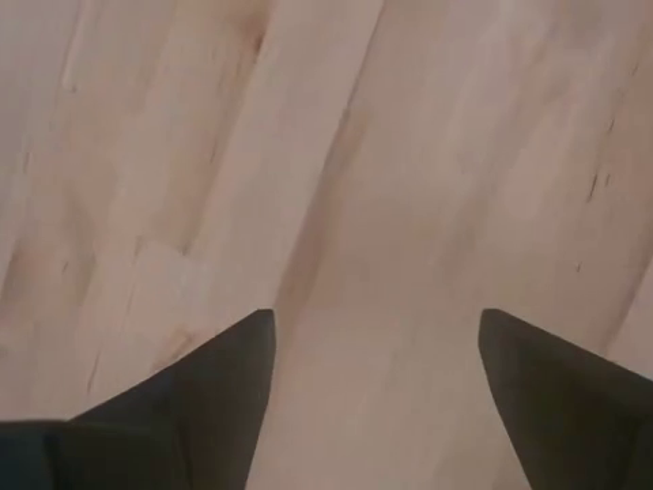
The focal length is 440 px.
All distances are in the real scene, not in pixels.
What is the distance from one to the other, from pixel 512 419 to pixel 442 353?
97mm

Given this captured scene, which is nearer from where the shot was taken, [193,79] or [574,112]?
[574,112]

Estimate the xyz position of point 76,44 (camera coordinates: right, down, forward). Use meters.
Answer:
(-0.119, -0.096, 0.214)

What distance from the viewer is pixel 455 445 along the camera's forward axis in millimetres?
186

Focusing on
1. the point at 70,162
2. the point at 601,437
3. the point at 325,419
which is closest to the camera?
the point at 601,437

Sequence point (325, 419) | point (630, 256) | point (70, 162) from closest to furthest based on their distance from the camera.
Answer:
point (630, 256) → point (325, 419) → point (70, 162)

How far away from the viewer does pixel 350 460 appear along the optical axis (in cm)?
19.5

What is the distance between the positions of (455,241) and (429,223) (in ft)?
0.04

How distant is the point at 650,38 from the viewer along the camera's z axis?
6.48 inches

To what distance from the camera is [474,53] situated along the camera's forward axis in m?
0.18

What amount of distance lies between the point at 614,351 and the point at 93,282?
0.23 m

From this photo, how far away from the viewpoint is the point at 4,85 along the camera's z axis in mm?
223

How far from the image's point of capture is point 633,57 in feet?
0.55

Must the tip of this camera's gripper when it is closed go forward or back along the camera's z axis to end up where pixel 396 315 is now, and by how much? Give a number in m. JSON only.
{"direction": "forward", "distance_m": 0.080}

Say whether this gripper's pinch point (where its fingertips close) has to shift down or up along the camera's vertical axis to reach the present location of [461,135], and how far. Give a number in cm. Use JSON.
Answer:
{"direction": "up", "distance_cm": 6.5}

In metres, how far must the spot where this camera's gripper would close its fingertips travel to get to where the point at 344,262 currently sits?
0.09

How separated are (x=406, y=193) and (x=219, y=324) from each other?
0.339ft

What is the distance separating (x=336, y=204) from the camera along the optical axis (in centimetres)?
19.2

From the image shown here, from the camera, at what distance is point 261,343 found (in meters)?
0.09

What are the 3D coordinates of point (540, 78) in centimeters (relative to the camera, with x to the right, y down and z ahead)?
(8.6, -6.7, 17.3)

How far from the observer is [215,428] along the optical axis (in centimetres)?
6.9

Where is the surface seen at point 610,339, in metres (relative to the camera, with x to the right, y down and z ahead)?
(0.114, 0.038, 0.172)

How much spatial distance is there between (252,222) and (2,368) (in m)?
0.15

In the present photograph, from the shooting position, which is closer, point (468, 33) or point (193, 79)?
point (468, 33)

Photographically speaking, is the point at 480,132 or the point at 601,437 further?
the point at 480,132

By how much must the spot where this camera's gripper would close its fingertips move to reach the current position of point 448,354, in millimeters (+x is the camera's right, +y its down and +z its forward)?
(37, 27, 76)

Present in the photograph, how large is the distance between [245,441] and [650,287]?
16.8 cm
